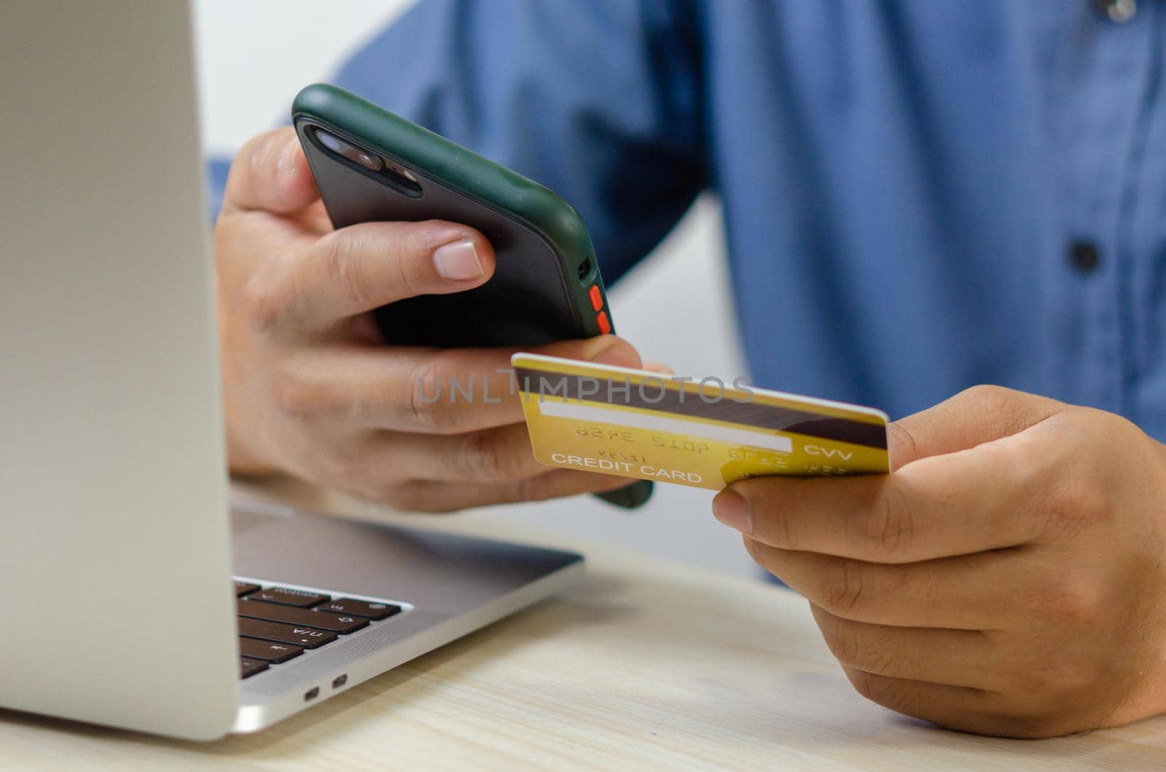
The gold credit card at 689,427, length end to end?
8.1 centimeters.
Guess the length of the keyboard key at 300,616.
3.5 centimeters.
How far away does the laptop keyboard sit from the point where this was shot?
40.7 centimeters.
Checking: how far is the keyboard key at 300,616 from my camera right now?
41.2 centimeters.
